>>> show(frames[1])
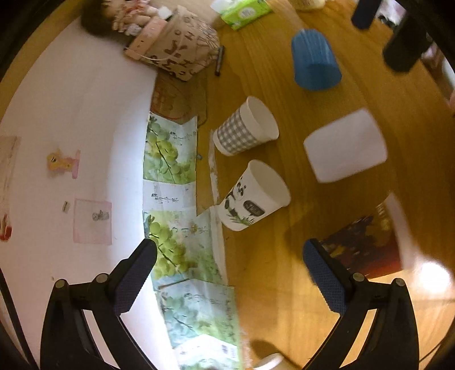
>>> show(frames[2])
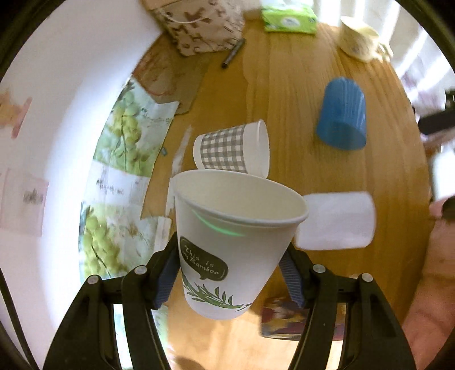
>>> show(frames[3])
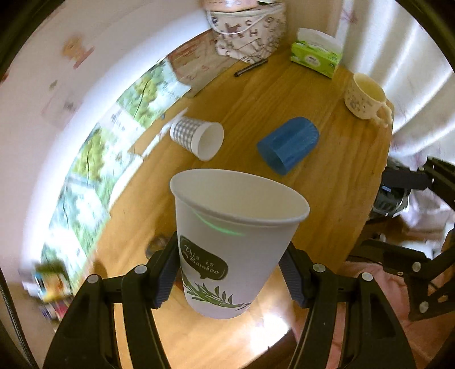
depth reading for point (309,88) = 345mm
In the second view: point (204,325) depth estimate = 214mm
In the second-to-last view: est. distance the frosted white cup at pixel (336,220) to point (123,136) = 327mm
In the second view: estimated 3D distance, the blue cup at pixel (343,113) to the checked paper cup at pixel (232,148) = 146mm
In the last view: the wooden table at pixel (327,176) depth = 294mm
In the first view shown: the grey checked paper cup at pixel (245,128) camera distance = 224mm
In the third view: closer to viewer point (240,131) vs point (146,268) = Point (146,268)
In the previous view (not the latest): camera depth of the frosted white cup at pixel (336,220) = 154mm
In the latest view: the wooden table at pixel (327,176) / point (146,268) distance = 324mm
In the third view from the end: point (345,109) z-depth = 189mm
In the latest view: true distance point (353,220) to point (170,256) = 325mm
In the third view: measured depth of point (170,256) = 85mm
